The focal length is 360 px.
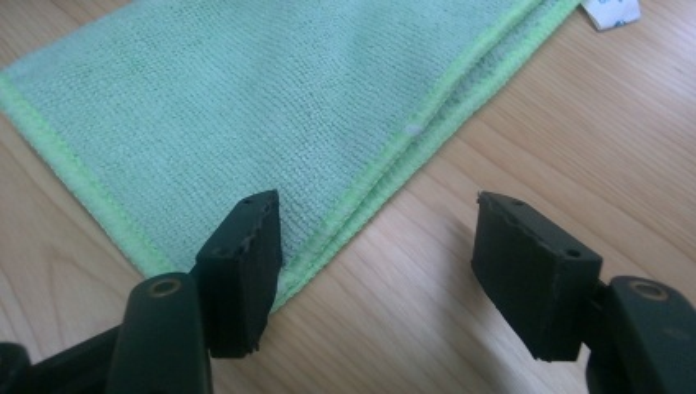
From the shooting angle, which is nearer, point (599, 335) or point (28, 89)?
point (599, 335)

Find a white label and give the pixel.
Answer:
(609, 10)

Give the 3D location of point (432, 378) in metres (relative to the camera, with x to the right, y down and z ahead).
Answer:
(0.023, 0.050, 0.097)

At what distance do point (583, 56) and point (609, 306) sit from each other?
120mm

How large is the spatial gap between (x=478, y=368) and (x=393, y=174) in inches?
2.46

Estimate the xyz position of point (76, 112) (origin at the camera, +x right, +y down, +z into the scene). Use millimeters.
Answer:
(-98, -31, 128)

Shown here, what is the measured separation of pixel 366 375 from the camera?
0.10 metres

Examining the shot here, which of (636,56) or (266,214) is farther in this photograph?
(636,56)

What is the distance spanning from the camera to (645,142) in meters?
0.13

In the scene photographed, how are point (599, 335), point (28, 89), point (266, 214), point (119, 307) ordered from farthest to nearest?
point (28, 89)
point (119, 307)
point (266, 214)
point (599, 335)

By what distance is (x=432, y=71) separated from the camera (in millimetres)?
133

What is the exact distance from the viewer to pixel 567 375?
9.6 centimetres

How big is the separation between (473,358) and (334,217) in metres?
0.06

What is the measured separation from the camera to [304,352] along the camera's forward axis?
9.9 cm

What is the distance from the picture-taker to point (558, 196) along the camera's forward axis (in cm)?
11.8

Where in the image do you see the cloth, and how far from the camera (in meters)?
(247, 105), 0.129 meters

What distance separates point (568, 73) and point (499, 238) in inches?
3.79

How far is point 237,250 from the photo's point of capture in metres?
0.07

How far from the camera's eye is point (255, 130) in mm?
125
